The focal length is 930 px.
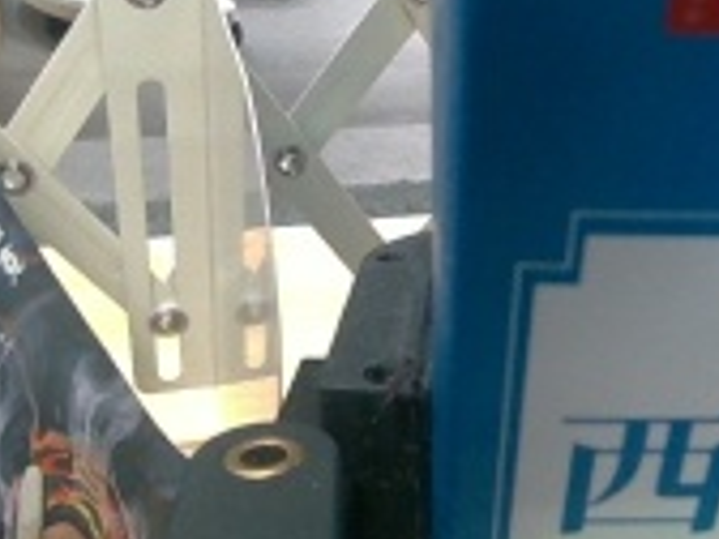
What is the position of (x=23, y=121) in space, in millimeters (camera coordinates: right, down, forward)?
(-80, -36, 238)

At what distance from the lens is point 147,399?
0.317m

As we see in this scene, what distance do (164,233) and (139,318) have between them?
2.7 centimetres

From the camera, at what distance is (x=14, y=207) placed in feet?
0.812

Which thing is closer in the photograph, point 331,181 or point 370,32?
point 370,32

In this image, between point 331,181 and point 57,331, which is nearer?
point 57,331

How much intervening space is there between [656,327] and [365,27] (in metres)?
0.199

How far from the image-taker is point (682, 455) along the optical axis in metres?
0.062

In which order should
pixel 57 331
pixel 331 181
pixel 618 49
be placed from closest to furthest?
pixel 618 49
pixel 57 331
pixel 331 181

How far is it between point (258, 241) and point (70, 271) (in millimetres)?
124

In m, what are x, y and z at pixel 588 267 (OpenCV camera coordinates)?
(0.014, 0.000, 0.053)

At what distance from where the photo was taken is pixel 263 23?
204.8cm

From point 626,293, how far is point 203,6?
0.610ft

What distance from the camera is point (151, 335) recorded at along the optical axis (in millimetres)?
280

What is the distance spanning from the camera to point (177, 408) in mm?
315

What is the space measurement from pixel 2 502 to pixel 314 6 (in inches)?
78.91

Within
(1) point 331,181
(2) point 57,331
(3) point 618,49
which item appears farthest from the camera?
(1) point 331,181

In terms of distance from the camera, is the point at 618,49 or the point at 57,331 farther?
the point at 57,331

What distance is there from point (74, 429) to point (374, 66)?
117 mm

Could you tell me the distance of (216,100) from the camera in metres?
0.236

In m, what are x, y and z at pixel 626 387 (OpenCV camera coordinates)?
(0.017, 0.008, 0.059)

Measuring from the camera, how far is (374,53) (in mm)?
247

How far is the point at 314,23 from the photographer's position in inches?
81.40
